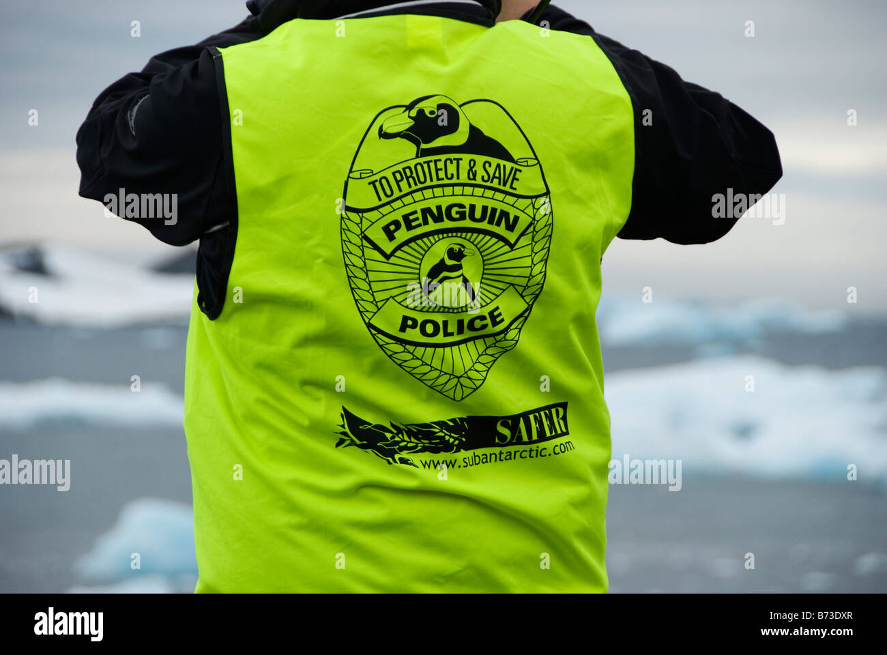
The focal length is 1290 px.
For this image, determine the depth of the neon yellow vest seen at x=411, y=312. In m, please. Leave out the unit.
1.219
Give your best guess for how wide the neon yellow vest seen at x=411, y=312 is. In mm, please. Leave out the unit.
381
